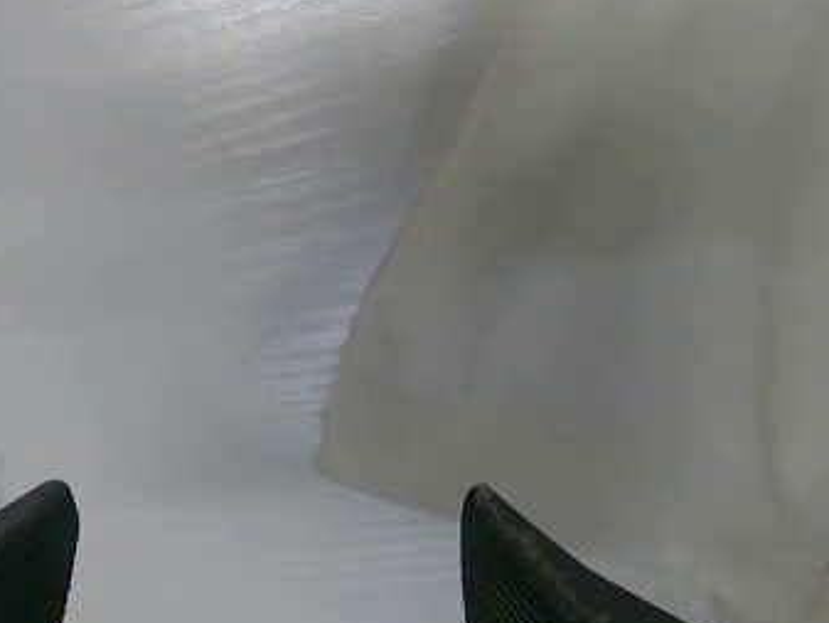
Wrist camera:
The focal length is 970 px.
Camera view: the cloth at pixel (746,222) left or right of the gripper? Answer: right
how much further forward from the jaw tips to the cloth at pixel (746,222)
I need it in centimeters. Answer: approximately 5.8 cm
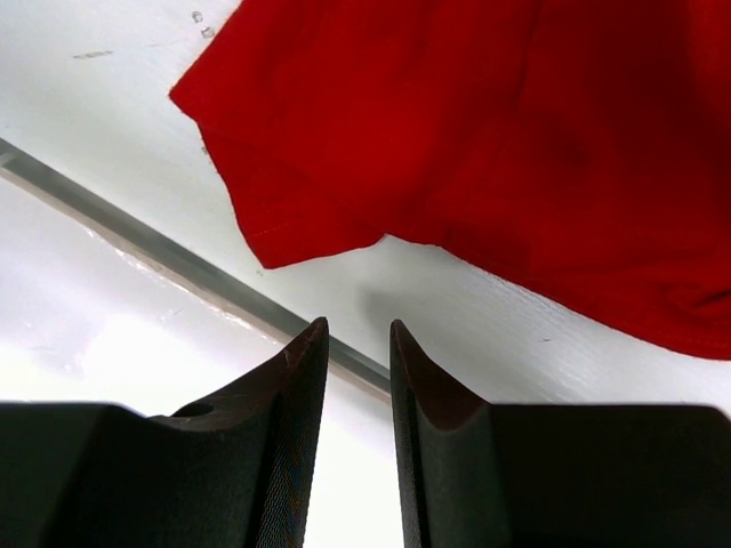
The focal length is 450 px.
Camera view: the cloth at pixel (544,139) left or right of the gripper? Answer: right
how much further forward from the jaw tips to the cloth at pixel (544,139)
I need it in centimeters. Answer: approximately 3.4 cm
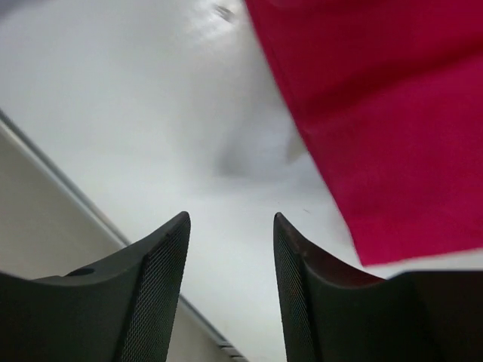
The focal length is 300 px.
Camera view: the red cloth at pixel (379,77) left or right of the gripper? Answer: right
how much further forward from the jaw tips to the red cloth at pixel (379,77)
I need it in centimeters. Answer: approximately 3.0 cm
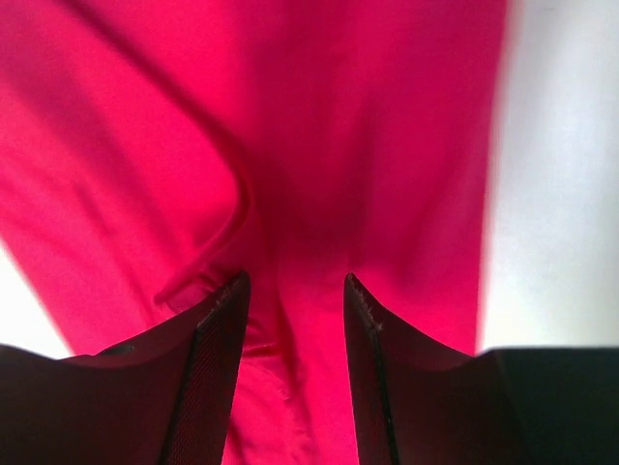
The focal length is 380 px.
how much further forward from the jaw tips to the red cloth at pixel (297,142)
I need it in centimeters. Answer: approximately 3.5 cm
